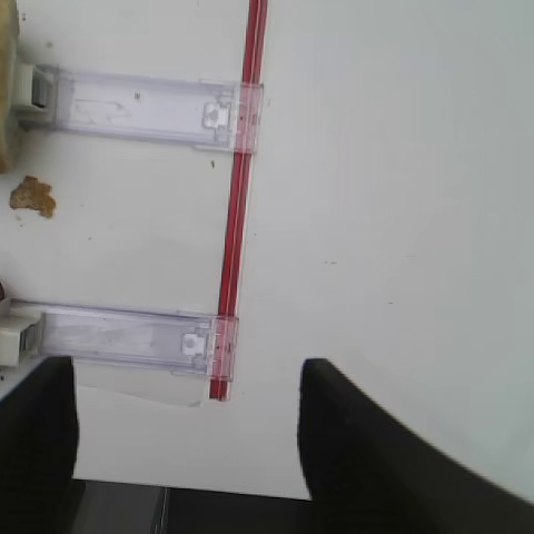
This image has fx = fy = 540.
the brown crumb seen at x=31, y=195 from gripper fingertips - 22.5cm
